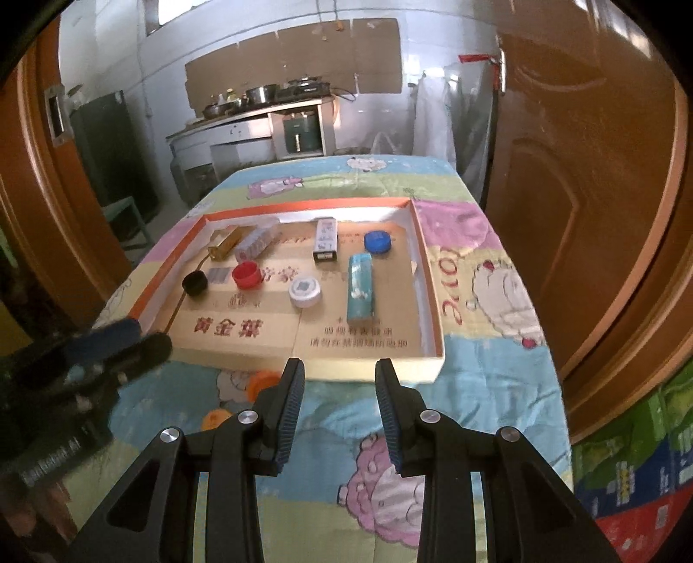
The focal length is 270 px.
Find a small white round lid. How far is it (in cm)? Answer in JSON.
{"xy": [304, 290], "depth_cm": 23.8}
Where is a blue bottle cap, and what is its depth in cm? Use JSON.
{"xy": [376, 241], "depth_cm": 28.2}
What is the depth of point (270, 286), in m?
0.264
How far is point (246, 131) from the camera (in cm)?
141.9
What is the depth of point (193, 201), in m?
1.903
